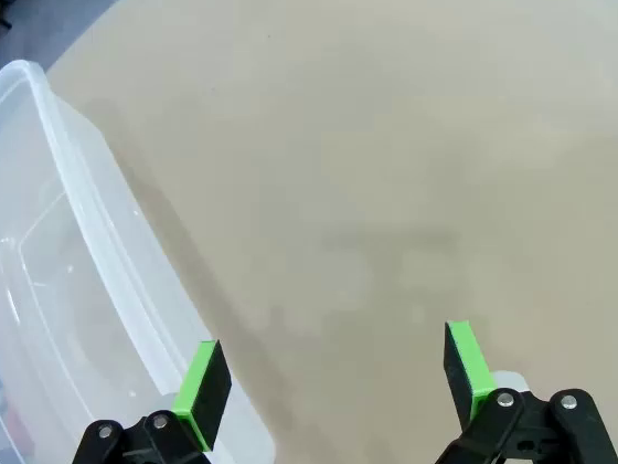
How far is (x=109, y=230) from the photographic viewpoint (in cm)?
18.9

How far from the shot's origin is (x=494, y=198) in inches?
9.26

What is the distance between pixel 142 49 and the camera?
0.989ft

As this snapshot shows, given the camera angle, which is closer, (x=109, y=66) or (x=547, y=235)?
(x=547, y=235)

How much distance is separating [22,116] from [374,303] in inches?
11.80

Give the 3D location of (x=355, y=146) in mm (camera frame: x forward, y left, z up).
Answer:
(256, -31, 56)

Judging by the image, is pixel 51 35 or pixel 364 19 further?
pixel 51 35

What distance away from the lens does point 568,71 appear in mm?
231

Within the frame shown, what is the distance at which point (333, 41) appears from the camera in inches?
10.54

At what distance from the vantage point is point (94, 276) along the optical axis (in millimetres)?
285

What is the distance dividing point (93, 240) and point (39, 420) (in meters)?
0.256

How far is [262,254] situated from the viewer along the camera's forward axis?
260mm

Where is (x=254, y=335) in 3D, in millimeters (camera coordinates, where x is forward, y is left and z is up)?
(256, 36, -68)

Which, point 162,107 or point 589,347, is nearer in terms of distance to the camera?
point 589,347

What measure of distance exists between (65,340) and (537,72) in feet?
1.394

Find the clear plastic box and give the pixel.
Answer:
(46, 274)

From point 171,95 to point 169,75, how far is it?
19mm

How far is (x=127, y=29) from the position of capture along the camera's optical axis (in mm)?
309
